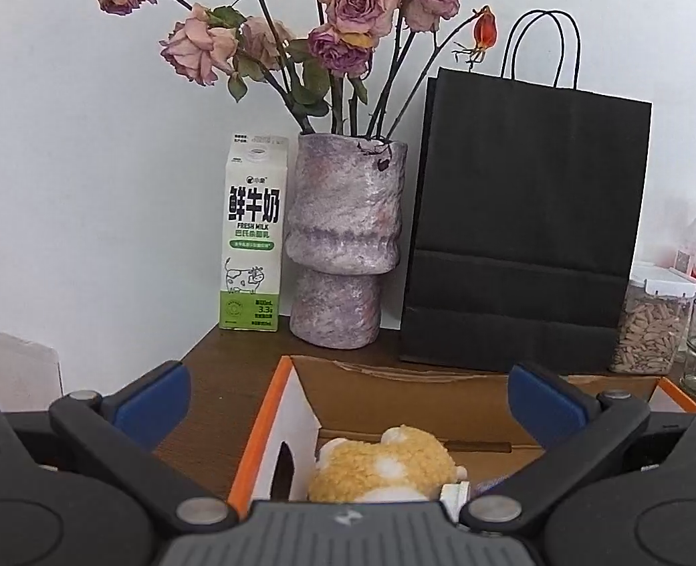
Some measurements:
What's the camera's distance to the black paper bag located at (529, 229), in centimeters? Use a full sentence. Measured from the camera, the black paper bag located at (529, 229) is 52 cm away.
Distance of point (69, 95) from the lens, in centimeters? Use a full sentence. Relative to the camera, point (69, 95) sits at a depth of 65 cm.
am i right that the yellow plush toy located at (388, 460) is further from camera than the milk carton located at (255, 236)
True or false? False
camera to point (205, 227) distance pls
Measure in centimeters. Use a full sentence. The camera depth at point (205, 227) is 68 cm.
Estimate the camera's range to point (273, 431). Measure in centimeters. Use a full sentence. Measured from the camera, point (273, 431) is 29 cm away.
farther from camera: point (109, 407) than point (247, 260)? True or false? False
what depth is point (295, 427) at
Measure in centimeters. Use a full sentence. The camera sees point (295, 427) at a depth of 34 cm.
